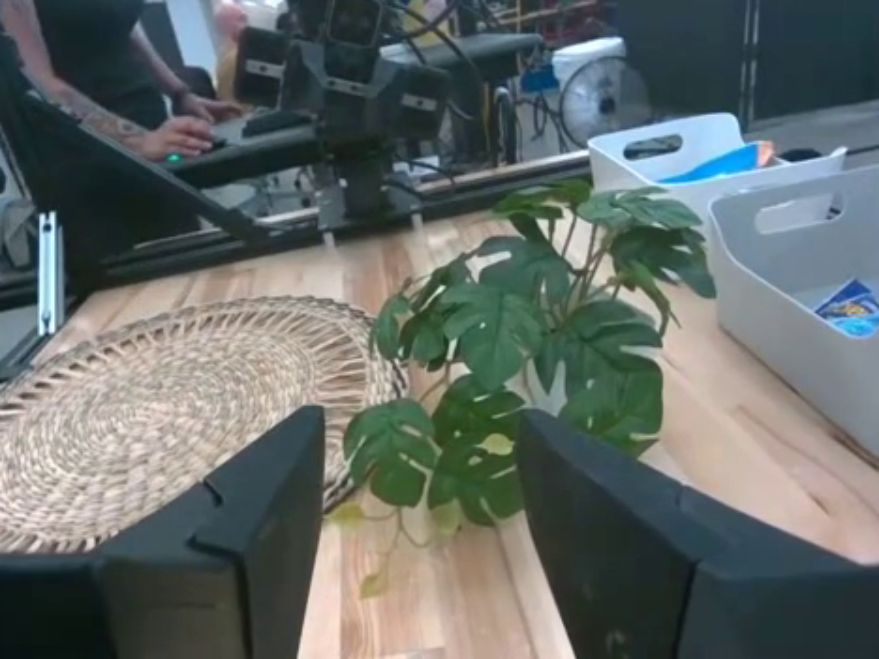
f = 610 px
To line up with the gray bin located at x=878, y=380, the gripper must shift right.
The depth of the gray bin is 28.1 cm.
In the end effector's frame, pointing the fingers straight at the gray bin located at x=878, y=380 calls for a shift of 22.9 cm to the right and 6.8 cm down.
